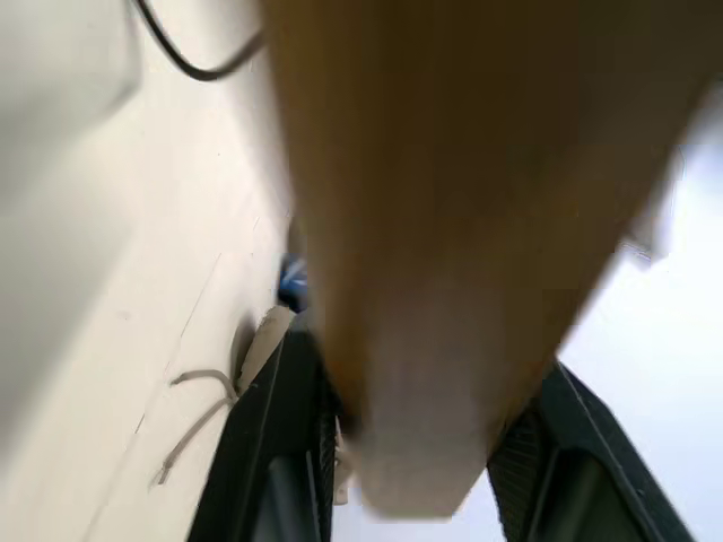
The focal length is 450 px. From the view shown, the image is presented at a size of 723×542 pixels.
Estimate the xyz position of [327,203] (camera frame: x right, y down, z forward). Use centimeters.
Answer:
(-0.3, -0.7, 4.8)

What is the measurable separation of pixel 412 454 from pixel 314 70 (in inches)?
2.43

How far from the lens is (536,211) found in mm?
46

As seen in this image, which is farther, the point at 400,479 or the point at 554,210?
the point at 400,479

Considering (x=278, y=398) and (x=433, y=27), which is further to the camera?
(x=278, y=398)

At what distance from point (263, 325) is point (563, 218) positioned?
41.1cm

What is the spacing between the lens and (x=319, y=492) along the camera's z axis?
0.064 meters

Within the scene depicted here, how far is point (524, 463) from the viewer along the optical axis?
6.6 cm

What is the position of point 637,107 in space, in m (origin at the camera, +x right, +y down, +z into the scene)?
(0.026, -0.015, 0.040)

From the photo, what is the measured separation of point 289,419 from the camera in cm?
6.1

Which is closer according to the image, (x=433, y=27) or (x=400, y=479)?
(x=433, y=27)

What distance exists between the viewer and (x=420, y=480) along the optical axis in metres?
0.085

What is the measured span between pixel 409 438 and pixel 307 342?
0.87 inches

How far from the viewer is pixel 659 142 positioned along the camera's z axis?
4.2 cm

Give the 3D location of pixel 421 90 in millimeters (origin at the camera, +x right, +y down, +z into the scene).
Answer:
(6, -16, 39)

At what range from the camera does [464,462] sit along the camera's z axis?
0.076 m

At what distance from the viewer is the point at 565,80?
3.9cm

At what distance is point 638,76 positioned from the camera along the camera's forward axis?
0.125ft

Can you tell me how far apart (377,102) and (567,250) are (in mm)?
26

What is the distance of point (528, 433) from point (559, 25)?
53 mm
